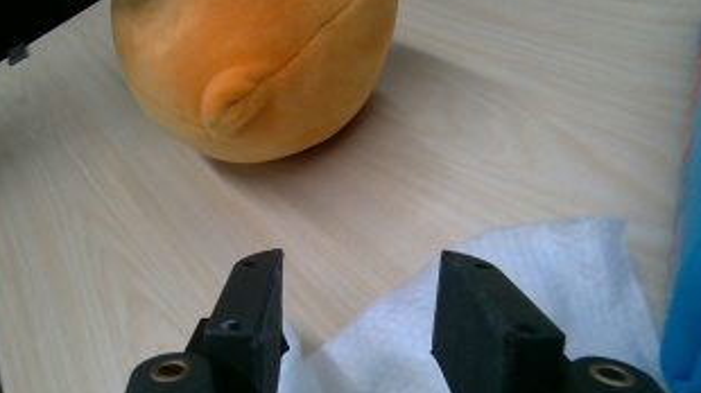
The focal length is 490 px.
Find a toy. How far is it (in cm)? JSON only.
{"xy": [254, 55], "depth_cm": 19.2}
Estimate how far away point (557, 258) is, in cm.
15.3
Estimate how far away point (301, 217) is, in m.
0.225
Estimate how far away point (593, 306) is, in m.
0.147
